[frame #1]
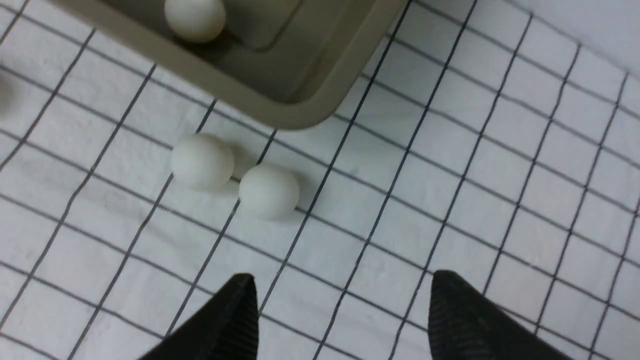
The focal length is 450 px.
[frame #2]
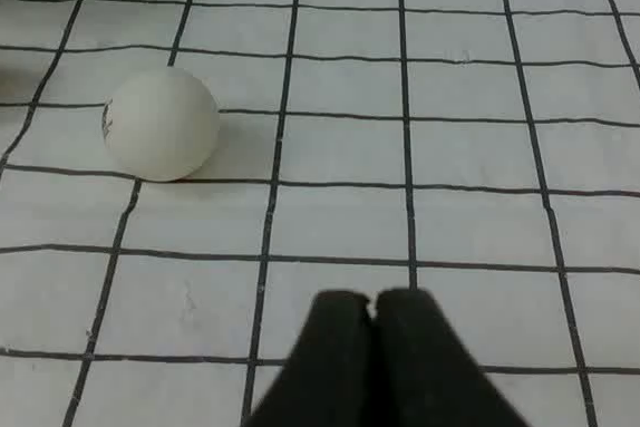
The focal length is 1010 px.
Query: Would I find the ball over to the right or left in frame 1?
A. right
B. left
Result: B
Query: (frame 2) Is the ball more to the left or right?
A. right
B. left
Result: B
